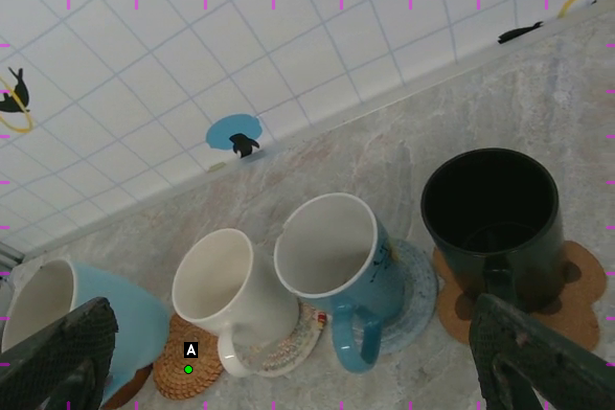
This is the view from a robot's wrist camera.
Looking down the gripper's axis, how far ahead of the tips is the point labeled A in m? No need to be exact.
0.21 m.

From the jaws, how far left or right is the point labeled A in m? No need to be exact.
Left by 0.10 m.

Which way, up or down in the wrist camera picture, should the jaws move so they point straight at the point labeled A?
Down.

